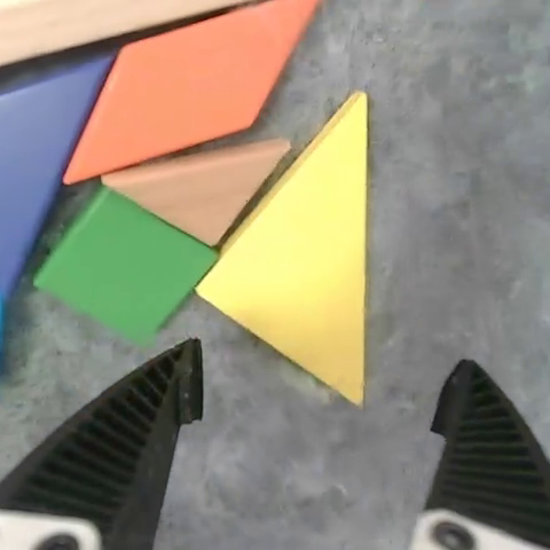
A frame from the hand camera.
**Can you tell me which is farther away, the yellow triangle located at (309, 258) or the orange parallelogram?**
the yellow triangle

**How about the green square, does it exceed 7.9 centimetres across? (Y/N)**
N

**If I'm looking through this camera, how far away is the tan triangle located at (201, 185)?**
13.7 centimetres

